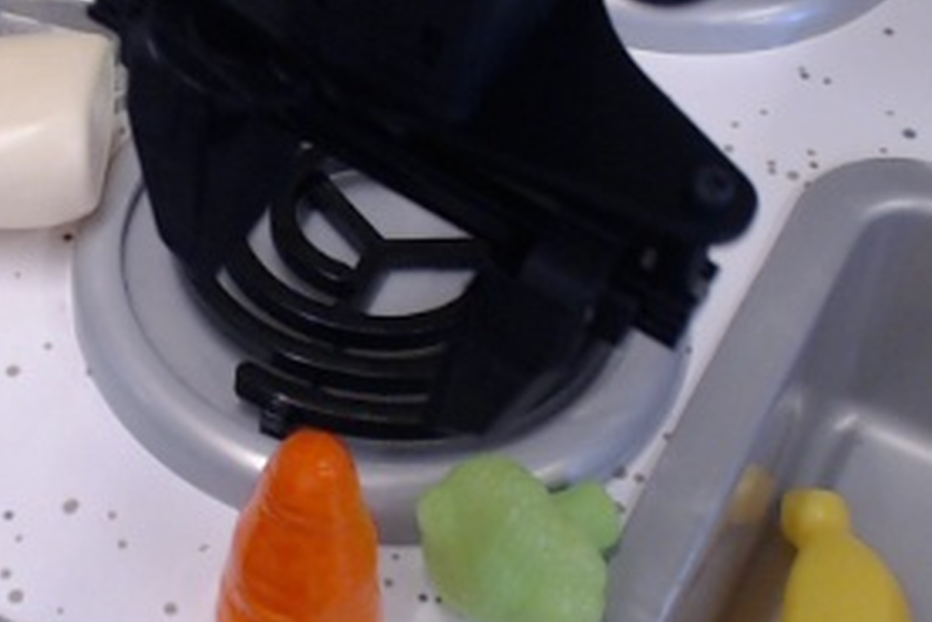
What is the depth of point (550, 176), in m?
0.27
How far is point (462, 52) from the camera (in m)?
0.26
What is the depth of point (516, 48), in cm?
27.4
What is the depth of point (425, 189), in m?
0.29
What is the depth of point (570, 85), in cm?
27.6
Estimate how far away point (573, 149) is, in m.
0.27
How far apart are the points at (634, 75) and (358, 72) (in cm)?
3.8
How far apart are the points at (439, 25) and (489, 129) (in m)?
0.02
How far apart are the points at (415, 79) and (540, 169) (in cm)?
2.0
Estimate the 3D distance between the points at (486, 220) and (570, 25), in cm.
3.0
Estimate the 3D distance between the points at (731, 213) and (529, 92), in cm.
3.1
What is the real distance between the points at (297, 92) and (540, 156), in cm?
4.2
